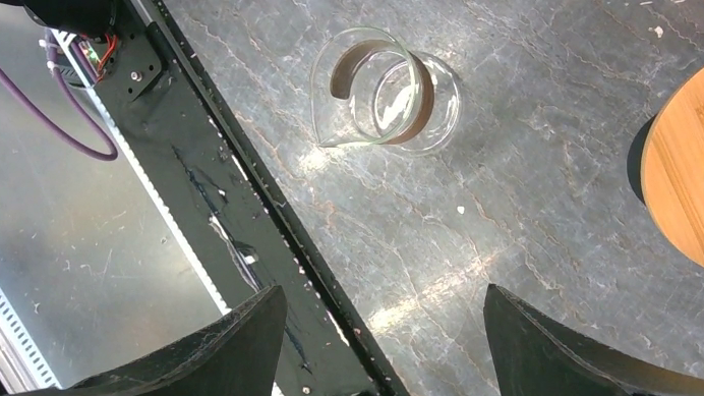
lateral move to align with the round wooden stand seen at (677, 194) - 150 mm right
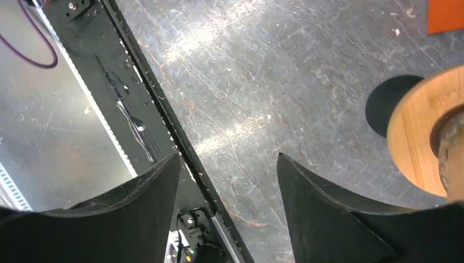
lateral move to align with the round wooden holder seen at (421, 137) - 171 mm right
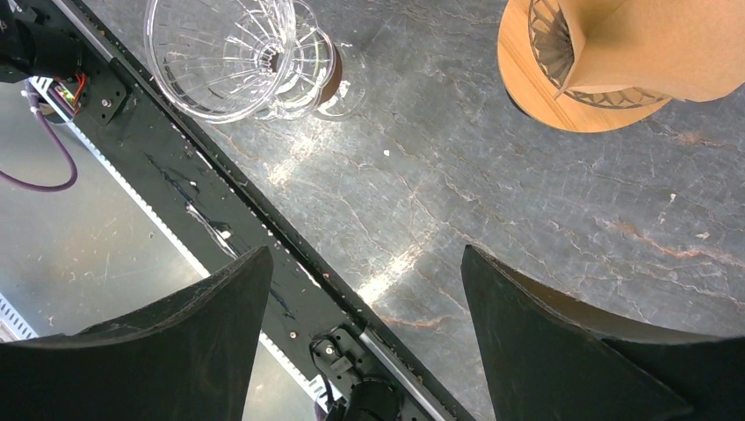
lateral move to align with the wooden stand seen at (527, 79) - 108 mm right
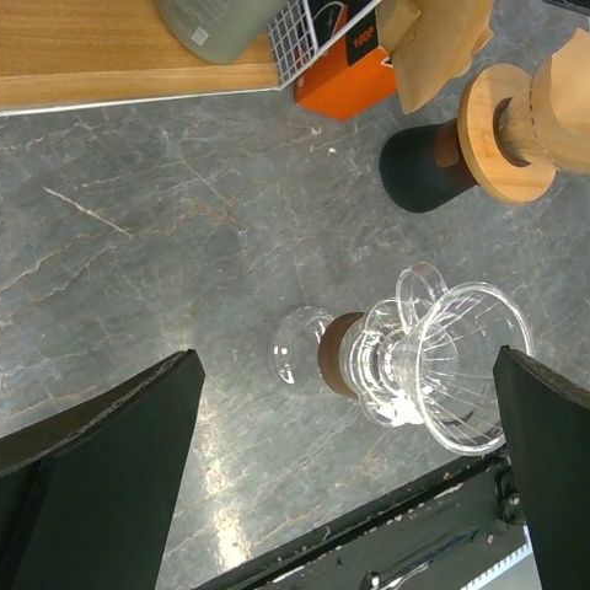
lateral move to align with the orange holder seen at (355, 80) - 5 mm right
